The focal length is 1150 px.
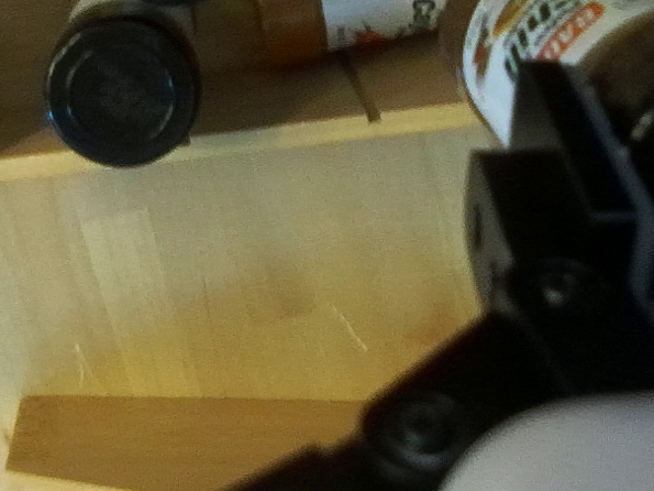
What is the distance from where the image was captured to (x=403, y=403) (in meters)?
0.12

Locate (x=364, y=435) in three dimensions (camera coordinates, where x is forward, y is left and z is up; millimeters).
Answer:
(117, -4, -19)

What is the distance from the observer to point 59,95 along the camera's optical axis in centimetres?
31.8

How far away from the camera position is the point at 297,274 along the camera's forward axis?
480mm

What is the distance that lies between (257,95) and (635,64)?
24.6 centimetres

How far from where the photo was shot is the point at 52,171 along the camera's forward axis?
37.6 centimetres

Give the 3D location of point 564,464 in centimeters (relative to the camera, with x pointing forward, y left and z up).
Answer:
(9.1, -1.8, -1.6)

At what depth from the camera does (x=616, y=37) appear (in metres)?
0.16

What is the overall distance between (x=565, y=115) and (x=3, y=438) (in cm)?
38.8

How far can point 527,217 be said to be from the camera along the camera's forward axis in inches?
5.59

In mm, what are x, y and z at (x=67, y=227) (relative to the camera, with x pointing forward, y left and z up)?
(458, 103, 8)

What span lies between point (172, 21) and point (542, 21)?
6.79 inches

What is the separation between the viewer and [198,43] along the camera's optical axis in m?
0.42

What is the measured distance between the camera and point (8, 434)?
0.49 m

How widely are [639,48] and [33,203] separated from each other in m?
0.34

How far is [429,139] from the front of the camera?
463mm

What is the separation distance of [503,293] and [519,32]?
0.07 meters
